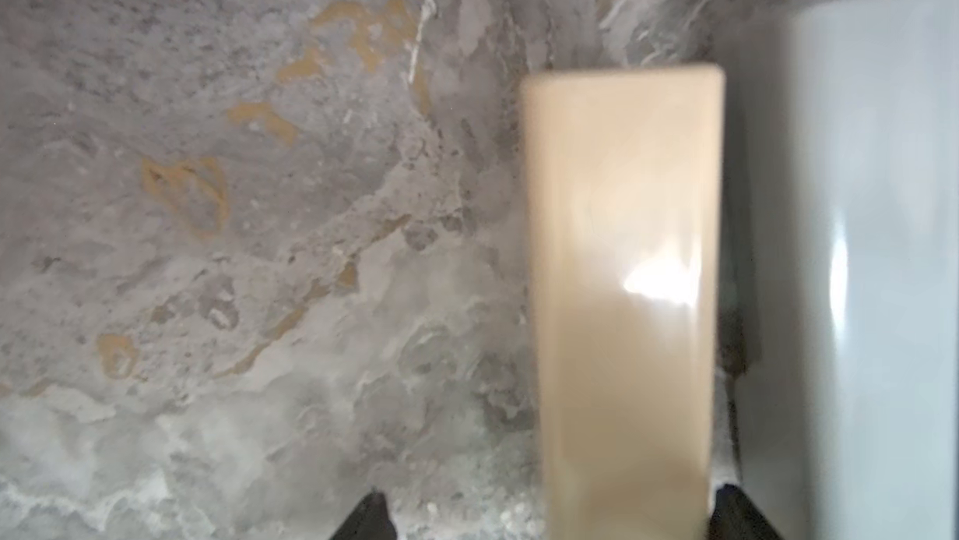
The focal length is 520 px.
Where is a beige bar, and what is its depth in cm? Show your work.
Location: (626, 301)
Edge pixels: (537, 367), (713, 367)
Size in the image = 713 - 537 = 176 px
True size ≈ 2.4 cm
Depth = focal length · true size / size in the image = 520 · 2.4 / 176 = 7.1 cm
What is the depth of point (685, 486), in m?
0.076
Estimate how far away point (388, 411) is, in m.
0.107
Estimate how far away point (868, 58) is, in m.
0.068
